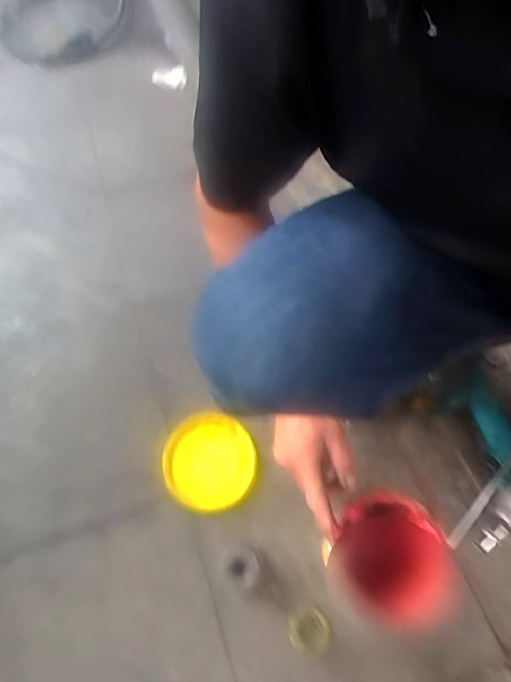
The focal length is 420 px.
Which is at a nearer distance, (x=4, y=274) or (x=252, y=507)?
(x=252, y=507)

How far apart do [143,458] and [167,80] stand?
37.94 inches

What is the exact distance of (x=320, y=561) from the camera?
51.2 centimetres

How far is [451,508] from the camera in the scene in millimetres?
562

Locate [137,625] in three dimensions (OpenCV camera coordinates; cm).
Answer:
(-13.9, 33.6, 49.1)

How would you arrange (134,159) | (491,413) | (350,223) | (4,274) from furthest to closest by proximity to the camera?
(134,159) → (4,274) → (491,413) → (350,223)

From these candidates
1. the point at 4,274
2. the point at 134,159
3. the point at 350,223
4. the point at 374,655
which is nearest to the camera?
the point at 350,223

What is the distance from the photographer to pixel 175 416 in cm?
60.9

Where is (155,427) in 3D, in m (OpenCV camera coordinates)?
(-0.144, 0.124, 0.598)

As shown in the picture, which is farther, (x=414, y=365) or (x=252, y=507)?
(x=252, y=507)

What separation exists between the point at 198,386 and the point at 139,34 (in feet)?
3.53

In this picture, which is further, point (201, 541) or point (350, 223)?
point (201, 541)

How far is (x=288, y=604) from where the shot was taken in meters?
0.49

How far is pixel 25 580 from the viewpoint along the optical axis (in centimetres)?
49.0

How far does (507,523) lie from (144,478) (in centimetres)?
45.9

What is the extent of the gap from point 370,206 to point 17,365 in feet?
1.82

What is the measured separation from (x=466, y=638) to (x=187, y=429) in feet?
1.36

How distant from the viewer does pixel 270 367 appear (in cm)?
24.1

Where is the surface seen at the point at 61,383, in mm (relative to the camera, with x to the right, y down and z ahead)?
(-290, 63, 622)

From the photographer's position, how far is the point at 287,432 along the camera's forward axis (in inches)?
17.78

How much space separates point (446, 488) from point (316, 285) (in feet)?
1.48

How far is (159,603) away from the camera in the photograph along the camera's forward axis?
0.50 metres

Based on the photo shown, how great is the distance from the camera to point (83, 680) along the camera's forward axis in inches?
18.09
